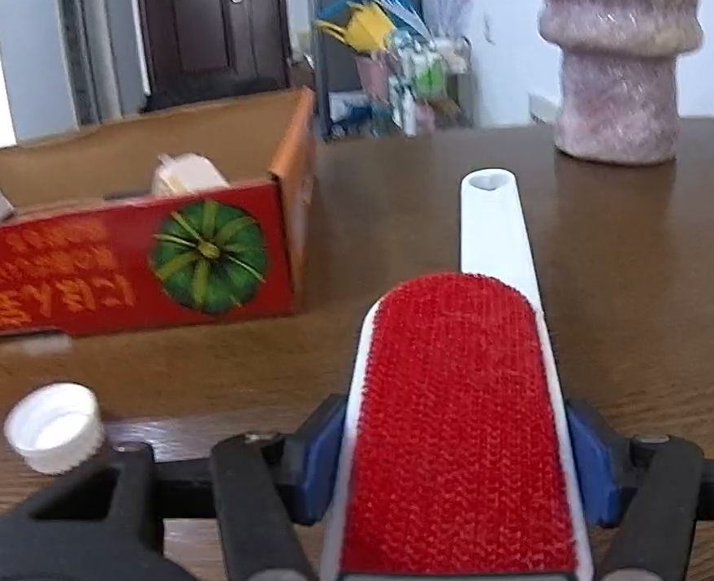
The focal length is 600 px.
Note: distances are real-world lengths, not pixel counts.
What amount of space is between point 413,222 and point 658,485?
31.7cm

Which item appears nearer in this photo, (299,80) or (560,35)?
(560,35)

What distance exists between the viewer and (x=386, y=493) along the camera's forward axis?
0.104 metres

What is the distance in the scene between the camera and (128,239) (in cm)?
27.4

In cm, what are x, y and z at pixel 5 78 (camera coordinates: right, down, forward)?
(-165.3, -92.2, 230.7)

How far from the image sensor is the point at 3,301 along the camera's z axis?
0.290 m

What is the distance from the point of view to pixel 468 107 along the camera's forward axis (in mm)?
2004

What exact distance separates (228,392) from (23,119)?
2.883 metres

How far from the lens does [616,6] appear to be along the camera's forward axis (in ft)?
1.230

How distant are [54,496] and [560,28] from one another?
459mm

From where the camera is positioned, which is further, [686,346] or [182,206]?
[182,206]

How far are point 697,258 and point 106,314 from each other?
0.322 metres

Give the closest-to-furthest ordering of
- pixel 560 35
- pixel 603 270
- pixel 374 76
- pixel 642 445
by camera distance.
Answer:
pixel 642 445 < pixel 603 270 < pixel 560 35 < pixel 374 76

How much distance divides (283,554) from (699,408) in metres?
0.195

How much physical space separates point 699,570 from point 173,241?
25.0cm

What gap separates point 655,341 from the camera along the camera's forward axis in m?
0.243

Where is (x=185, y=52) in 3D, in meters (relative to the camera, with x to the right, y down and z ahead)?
(-1.385, -1.805, 4.318)

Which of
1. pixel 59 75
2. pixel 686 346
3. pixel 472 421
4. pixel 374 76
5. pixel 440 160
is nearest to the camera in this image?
pixel 472 421

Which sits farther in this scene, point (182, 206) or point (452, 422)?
point (182, 206)

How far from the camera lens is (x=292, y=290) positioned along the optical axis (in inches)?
11.58

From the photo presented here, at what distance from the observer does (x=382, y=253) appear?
34.9 centimetres

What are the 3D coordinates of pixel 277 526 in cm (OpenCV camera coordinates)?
(-1.1, 2.9, 7.2)

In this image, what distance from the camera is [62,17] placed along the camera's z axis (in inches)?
114.36
